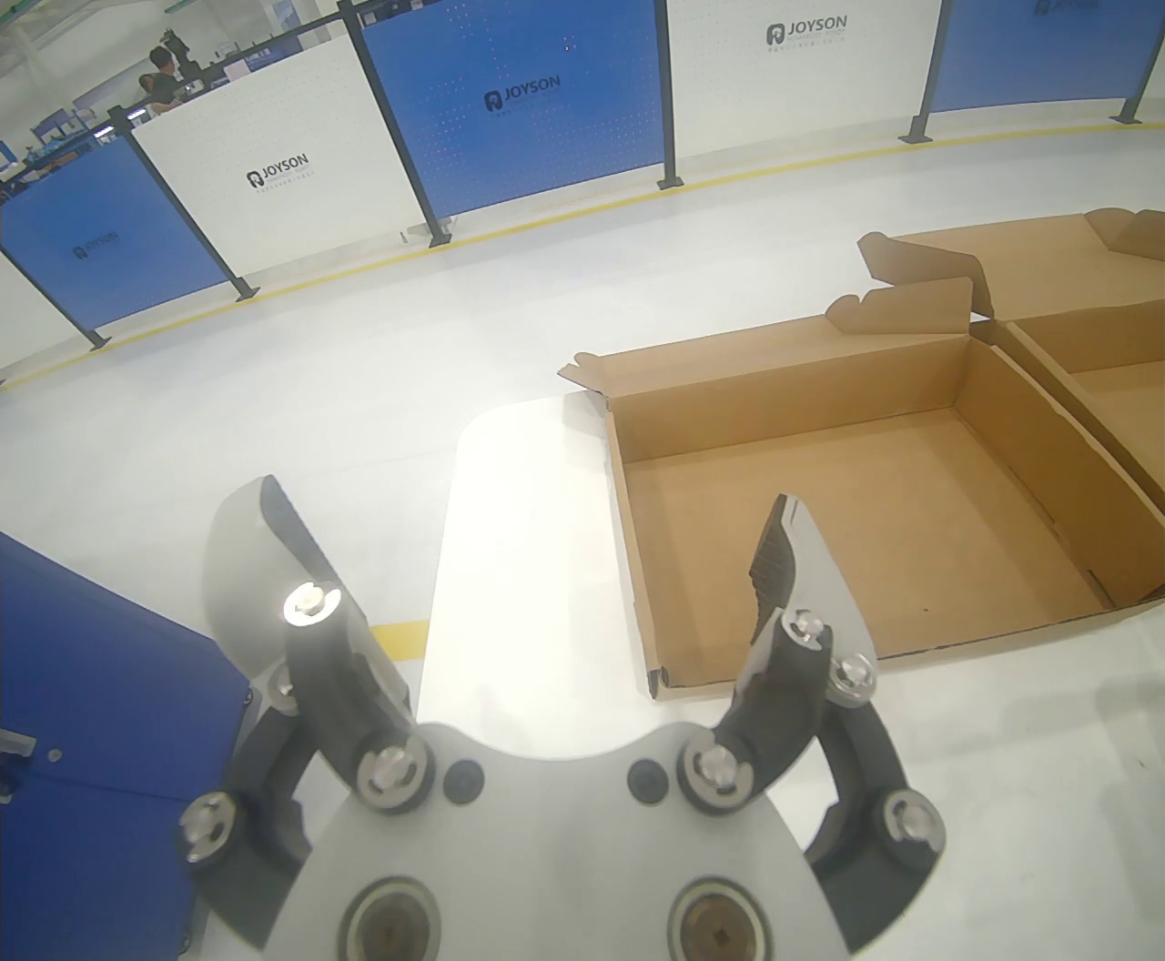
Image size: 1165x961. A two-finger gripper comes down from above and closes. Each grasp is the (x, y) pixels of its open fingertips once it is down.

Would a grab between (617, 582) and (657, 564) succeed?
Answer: Yes

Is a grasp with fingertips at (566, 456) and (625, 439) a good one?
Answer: No

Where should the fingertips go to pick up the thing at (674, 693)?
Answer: [[608, 549], [650, 534]]

